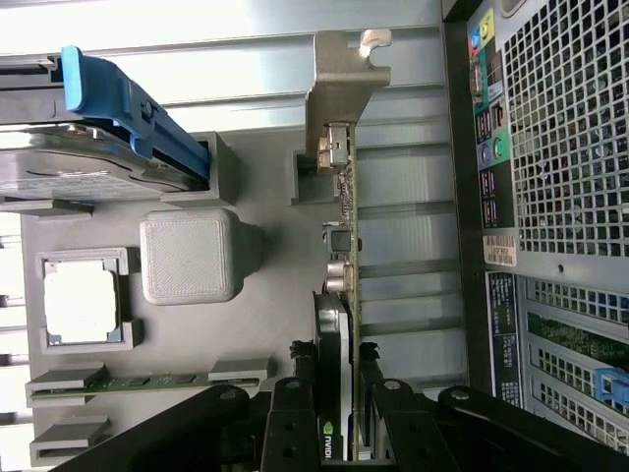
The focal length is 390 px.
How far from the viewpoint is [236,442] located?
0.097 metres

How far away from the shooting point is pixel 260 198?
0.848 ft

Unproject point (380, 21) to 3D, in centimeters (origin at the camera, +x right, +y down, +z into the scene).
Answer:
(4.5, -14.8, 25.8)

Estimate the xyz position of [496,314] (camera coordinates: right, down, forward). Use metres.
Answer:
(0.118, 0.047, 0.248)

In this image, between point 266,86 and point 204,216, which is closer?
point 204,216

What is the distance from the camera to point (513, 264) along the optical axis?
0.701ft

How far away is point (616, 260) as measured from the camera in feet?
0.467

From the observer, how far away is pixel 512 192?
0.209m

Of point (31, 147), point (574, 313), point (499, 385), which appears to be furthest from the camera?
point (499, 385)

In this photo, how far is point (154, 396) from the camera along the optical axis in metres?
0.255

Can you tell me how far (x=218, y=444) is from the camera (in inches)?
3.75

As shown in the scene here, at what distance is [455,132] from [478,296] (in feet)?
0.348

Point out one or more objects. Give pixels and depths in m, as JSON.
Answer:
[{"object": "gpu", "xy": [342, 247], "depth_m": 0.151}]

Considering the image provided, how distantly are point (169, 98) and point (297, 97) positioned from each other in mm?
86

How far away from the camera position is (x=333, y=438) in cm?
13.4

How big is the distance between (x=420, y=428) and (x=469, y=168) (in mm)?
198

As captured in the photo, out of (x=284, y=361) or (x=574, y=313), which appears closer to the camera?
(x=574, y=313)

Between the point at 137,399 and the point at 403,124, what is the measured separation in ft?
0.840
